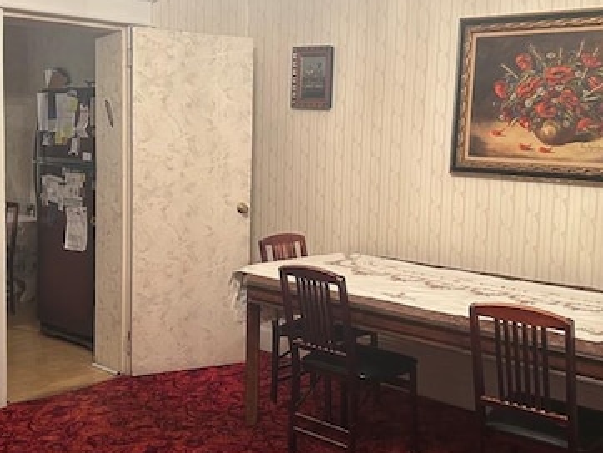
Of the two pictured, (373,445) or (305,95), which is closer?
(373,445)

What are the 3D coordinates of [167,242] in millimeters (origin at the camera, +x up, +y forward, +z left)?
(-97, 4780, 829)

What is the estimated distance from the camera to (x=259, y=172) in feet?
17.5

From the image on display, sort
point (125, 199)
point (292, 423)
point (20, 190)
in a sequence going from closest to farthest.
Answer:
1. point (292, 423)
2. point (125, 199)
3. point (20, 190)

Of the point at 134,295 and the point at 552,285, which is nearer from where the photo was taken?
the point at 552,285

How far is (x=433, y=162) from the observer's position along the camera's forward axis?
4404 mm

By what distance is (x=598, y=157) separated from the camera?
3783 millimetres

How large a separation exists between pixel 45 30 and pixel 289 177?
2.44 m

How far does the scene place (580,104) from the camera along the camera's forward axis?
3.83 m

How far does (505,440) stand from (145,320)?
2525mm

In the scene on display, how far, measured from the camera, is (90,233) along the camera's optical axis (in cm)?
530

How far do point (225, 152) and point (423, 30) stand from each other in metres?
1.43

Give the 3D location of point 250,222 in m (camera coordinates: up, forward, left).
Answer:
(0.03, 5.32, 0.35)

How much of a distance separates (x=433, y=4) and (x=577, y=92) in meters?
0.98

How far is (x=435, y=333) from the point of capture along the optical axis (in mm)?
3186

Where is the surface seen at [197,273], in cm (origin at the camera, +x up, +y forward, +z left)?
(-30, 492, 66)

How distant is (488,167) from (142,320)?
2229mm

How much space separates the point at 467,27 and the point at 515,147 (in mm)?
705

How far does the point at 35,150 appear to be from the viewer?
5903mm

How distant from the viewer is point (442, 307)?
3258 millimetres

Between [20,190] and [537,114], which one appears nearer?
[537,114]

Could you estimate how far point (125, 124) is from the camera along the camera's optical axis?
15.2 feet

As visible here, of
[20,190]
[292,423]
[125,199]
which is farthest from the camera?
[20,190]
